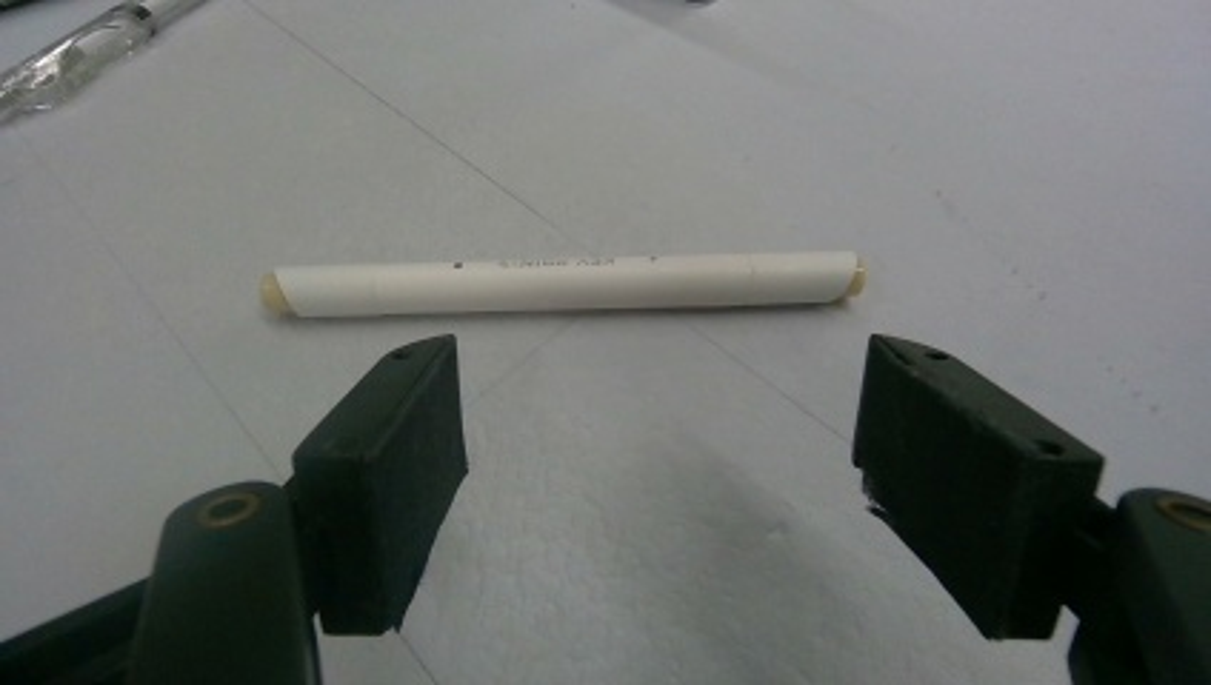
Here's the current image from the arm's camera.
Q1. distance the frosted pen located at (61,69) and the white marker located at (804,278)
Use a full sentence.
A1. The frosted pen located at (61,69) and the white marker located at (804,278) sit about 0.260 m from each other.

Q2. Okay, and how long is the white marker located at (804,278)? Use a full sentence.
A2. The true length of the white marker located at (804,278), not its pixel size, is 0.150 m.

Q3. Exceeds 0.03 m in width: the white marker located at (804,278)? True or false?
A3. False.

